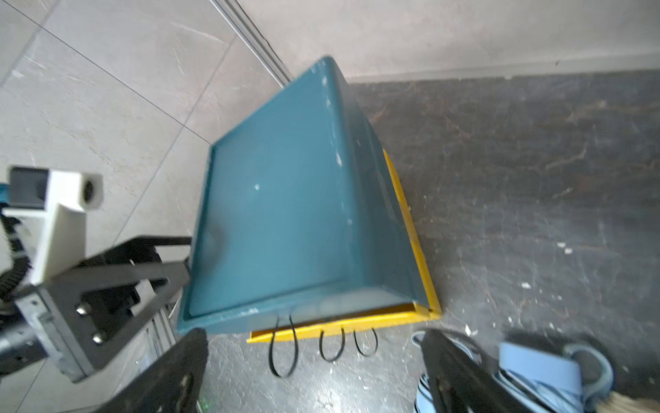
Input: I'm trying to aim at the blue umbrella at (535, 371) — tell me the sideways and up/down shift. [inches]
Output: 7.5 to the right and 5.0 down
Input: Along the approach axis only, how far from the fingertips to the blue umbrella at (535, 371) in inches? Leave out the unit.
Output: 2.5
